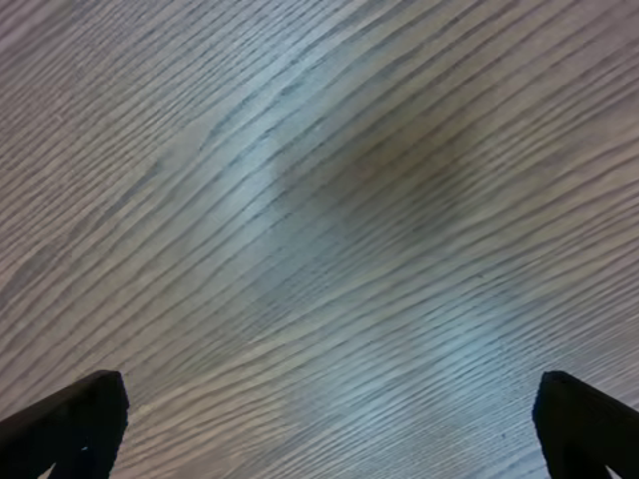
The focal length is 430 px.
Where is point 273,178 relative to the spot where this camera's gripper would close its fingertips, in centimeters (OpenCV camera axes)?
(-2.6, -6.8, 14.6)

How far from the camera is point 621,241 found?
9.46 inches

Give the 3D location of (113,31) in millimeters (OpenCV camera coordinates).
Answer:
(-107, -108, 223)

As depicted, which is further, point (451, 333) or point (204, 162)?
point (451, 333)

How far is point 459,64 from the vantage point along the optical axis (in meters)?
0.218

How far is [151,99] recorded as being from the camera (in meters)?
0.232

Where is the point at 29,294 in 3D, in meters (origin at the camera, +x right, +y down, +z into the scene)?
(-0.182, 0.035, 0.271)

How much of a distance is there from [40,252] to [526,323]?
297mm

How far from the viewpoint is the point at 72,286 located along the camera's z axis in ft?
0.878

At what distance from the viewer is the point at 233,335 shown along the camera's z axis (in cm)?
27.2

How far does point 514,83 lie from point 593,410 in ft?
0.620

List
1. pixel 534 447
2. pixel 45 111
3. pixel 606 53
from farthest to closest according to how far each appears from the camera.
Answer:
pixel 534 447, pixel 45 111, pixel 606 53

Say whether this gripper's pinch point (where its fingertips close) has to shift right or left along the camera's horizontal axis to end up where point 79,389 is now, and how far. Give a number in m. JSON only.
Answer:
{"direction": "left", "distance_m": 0.046}

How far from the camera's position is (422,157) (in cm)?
23.3

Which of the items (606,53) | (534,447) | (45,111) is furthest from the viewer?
(534,447)

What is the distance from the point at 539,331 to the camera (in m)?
0.259

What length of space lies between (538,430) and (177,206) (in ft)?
0.691

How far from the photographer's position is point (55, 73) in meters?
0.231

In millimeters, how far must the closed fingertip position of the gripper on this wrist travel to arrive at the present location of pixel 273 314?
173

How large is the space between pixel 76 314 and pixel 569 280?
0.301 m

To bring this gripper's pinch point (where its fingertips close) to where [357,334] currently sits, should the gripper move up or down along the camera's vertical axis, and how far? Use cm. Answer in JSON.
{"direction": "down", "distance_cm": 2.4}

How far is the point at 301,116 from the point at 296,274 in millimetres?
91

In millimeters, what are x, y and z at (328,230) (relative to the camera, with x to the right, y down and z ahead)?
(5, -5, 248)

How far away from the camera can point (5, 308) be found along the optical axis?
275 mm

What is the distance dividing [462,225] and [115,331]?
0.224 meters

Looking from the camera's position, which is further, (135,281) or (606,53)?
(135,281)

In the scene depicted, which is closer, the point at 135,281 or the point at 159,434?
the point at 135,281
